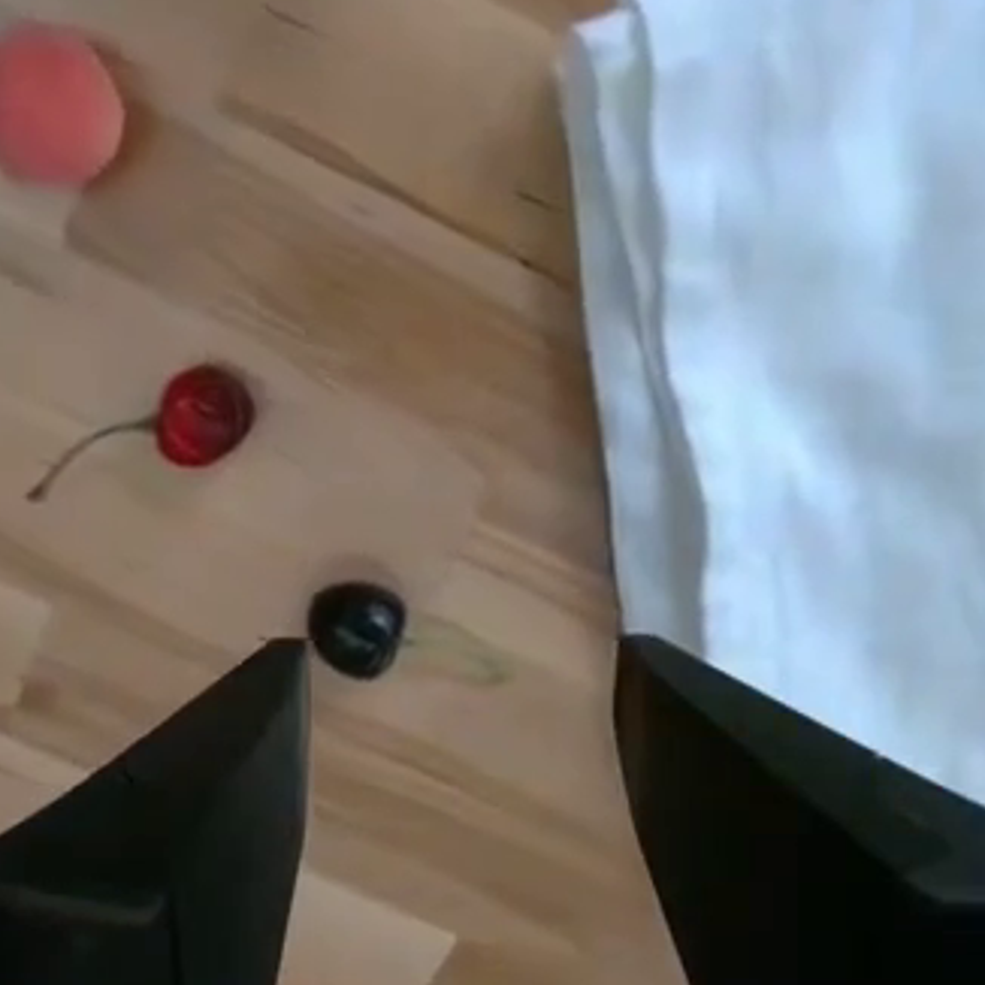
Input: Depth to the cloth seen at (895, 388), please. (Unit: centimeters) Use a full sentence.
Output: The cloth seen at (895, 388) is at a depth of 21.6 centimeters.
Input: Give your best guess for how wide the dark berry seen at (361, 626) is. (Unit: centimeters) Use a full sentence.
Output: The dark berry seen at (361, 626) measures 2.3 centimeters across.
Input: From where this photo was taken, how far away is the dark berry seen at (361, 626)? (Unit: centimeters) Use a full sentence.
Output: Measured from the camera, the dark berry seen at (361, 626) is 23.8 centimeters away.
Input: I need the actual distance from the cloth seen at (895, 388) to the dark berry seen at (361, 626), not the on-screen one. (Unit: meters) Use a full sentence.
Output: Measured in 3D, the distance from the cloth seen at (895, 388) to the dark berry seen at (361, 626) is 0.133 meters.
